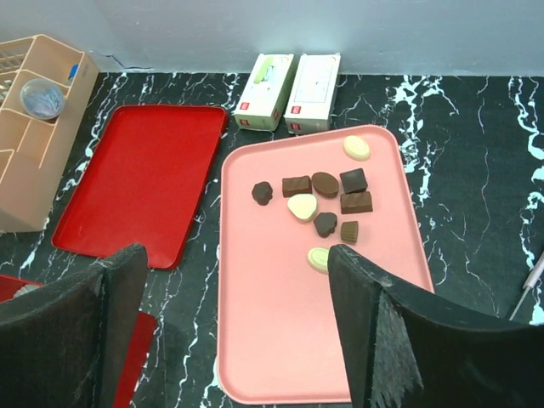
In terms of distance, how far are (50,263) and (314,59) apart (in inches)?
18.01

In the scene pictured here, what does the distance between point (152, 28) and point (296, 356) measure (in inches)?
19.93

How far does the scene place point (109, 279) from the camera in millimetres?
107

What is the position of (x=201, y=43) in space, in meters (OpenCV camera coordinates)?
(-0.109, -0.244, 0.558)

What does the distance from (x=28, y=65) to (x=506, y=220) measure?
0.71 metres

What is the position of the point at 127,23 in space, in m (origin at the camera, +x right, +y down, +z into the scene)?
(-0.224, -0.280, 0.560)

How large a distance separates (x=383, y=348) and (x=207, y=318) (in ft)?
1.14

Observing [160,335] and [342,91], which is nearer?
[160,335]

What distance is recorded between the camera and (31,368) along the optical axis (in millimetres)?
69

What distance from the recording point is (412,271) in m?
0.38

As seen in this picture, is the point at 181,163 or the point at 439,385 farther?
the point at 181,163

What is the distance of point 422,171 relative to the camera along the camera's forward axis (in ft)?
1.43

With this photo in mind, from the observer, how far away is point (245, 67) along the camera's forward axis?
57.4 cm

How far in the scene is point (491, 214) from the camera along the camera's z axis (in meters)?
0.40

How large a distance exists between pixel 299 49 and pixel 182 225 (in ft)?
0.97

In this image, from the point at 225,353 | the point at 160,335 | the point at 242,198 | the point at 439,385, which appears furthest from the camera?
the point at 242,198

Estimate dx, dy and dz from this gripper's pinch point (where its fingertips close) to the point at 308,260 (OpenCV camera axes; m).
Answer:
(0.054, 0.043, 0.261)

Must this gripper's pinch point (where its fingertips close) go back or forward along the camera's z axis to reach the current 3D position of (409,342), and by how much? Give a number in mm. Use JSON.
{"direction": "back", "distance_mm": 74}

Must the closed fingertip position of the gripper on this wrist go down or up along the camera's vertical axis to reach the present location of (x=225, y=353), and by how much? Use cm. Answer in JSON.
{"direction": "down", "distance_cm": 13.9}

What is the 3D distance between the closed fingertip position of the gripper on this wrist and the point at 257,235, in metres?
0.29

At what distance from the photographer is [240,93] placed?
0.56 m

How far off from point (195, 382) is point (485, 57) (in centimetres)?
50.8

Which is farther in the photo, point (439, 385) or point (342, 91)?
point (342, 91)

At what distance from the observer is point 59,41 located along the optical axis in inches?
24.65

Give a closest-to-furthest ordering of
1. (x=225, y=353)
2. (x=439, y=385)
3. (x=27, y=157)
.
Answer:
(x=439, y=385)
(x=225, y=353)
(x=27, y=157)

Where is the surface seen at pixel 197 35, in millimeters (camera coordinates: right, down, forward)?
(-111, -251, 545)

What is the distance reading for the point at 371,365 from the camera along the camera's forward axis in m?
0.10
